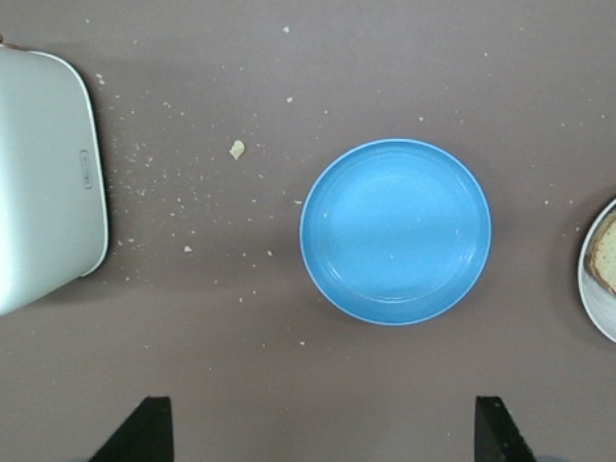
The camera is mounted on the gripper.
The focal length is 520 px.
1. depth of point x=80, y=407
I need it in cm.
62.4 cm
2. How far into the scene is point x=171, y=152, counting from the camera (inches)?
21.7 in
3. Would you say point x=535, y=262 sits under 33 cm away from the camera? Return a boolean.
false
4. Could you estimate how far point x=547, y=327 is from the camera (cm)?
55.8 cm
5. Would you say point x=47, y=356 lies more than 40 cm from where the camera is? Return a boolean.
true
